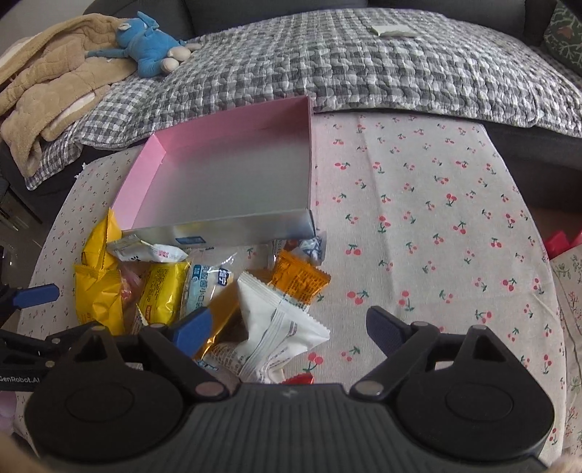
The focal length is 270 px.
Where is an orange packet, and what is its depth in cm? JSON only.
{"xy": [298, 280], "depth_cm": 22.1}
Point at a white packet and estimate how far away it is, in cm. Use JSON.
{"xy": [269, 320], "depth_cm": 17.5}
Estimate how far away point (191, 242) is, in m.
0.264
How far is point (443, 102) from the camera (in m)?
0.299
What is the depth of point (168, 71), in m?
0.525
